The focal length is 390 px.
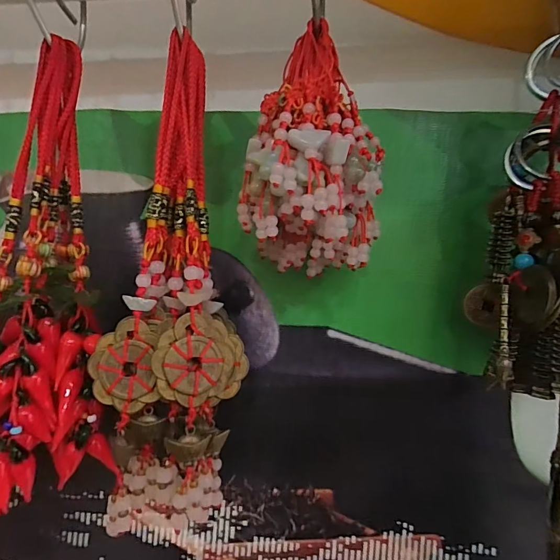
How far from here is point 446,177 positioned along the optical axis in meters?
0.23

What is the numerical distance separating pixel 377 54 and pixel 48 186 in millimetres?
198

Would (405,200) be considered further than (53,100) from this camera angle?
Yes

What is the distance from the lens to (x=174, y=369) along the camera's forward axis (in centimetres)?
16.1

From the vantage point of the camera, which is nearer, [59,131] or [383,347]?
[59,131]

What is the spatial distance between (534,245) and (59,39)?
23.5 cm

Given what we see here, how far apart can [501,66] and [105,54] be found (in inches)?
9.34

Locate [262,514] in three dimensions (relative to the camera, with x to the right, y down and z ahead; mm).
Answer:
(-10, 140, 235)

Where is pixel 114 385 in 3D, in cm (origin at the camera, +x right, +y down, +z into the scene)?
(-6.8, 4.3, 16.2)

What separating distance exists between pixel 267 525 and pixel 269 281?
146 millimetres

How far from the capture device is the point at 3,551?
0.798 feet

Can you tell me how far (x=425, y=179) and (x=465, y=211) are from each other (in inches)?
1.14

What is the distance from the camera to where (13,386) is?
164 mm

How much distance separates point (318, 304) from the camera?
0.764 feet

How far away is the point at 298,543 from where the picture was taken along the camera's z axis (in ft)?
0.77

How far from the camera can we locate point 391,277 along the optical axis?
23.0 centimetres

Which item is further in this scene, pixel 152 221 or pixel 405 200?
pixel 405 200

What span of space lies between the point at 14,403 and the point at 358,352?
0.560 feet

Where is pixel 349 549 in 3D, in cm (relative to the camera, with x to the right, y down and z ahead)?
(4.1, 15.9, 23.2)

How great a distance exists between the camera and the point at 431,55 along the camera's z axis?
0.769 ft

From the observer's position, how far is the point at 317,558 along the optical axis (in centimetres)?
23.3
